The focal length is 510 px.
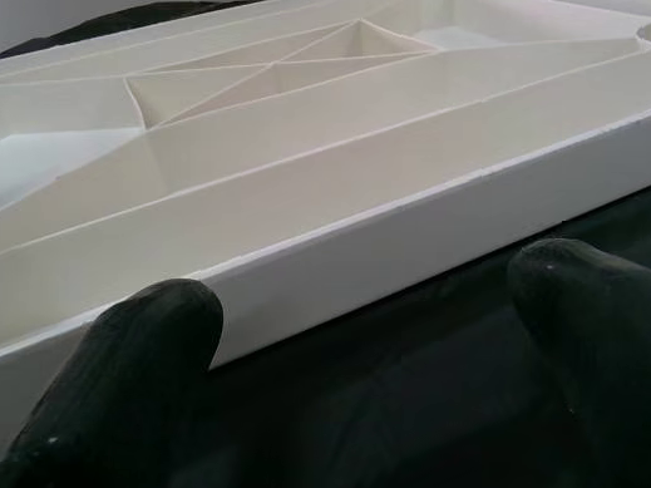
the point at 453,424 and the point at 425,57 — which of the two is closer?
the point at 453,424

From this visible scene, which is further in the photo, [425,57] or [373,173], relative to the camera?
[425,57]

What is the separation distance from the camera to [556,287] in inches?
3.34

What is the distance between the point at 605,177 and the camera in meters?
0.156

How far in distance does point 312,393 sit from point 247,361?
19mm

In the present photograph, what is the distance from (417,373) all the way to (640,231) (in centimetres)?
9.0

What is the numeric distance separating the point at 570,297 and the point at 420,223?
5.2cm

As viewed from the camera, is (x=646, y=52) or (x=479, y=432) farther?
(x=646, y=52)

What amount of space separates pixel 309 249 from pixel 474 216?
50 millimetres

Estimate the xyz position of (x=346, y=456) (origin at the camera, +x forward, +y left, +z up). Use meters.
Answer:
(0.117, -0.005, -0.048)

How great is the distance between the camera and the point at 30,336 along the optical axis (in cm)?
9.9

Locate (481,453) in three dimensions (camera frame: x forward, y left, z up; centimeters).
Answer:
(11.4, -3.5, -4.7)

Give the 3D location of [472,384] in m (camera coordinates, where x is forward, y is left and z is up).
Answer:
(0.129, -0.037, -0.035)

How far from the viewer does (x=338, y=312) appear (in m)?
0.140

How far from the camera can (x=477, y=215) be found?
0.453ft

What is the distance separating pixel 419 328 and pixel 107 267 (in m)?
0.083

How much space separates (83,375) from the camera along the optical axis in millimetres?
65

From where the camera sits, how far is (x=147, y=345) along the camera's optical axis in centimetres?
7.3

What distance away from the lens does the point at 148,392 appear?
69 mm

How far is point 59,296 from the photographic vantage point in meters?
0.117

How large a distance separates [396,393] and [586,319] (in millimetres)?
62
